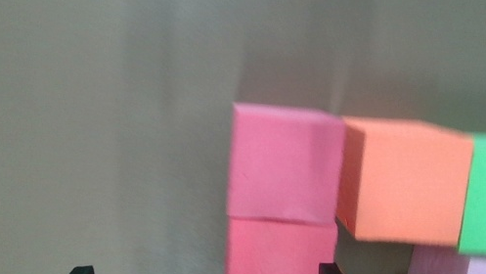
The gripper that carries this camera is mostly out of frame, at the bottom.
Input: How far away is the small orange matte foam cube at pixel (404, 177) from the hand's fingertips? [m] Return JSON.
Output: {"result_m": 0.114}
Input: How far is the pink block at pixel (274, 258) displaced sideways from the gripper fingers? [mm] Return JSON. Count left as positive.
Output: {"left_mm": -34}
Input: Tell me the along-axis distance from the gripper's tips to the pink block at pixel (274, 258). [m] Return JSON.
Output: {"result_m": 0.041}
